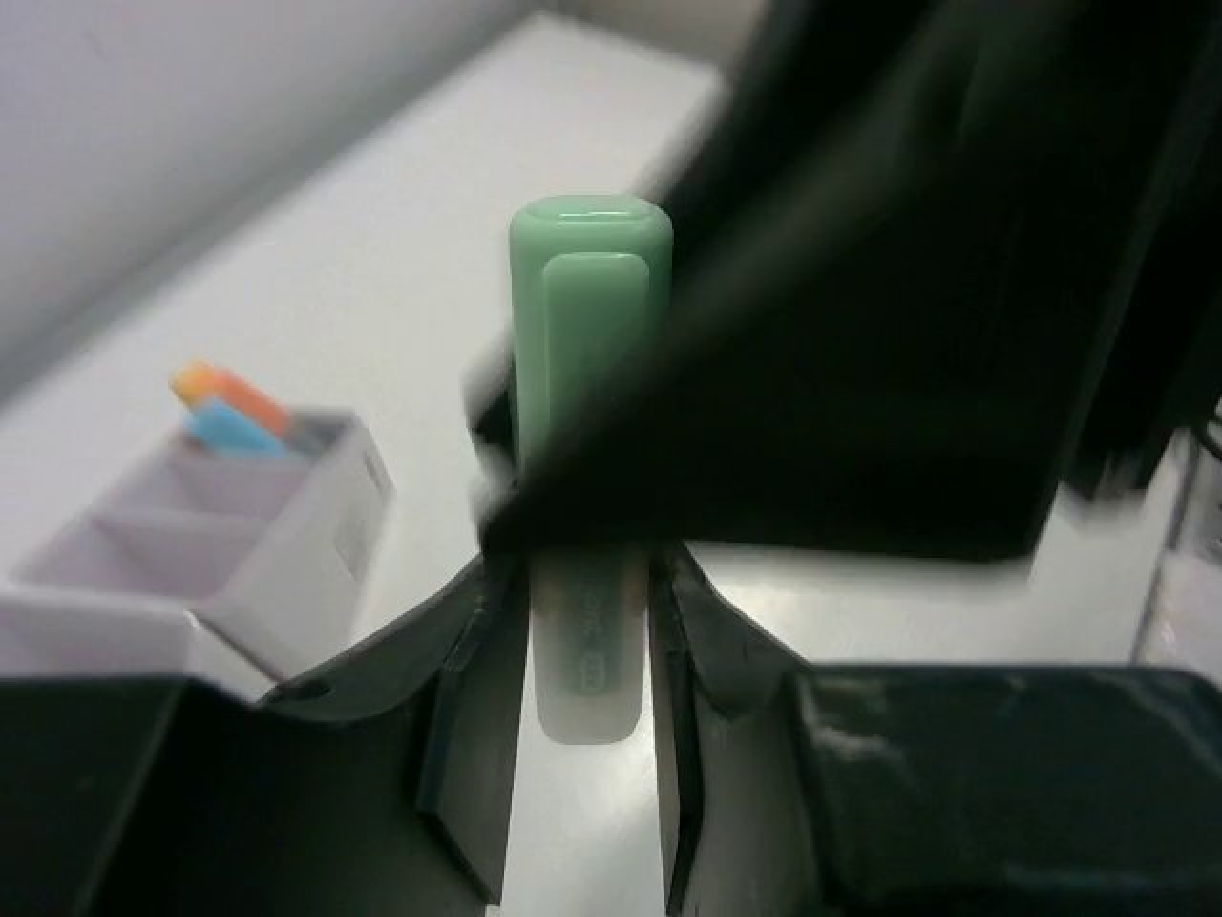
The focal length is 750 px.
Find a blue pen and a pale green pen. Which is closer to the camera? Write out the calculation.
Blue pen: pixel (218, 425), depth ≈ 37.9 cm
Pale green pen: pixel (587, 256), depth ≈ 9.6 cm
Depths: 9.6 < 37.9
Answer: pale green pen
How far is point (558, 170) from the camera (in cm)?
64.9
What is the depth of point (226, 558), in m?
0.350
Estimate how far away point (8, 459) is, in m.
0.492
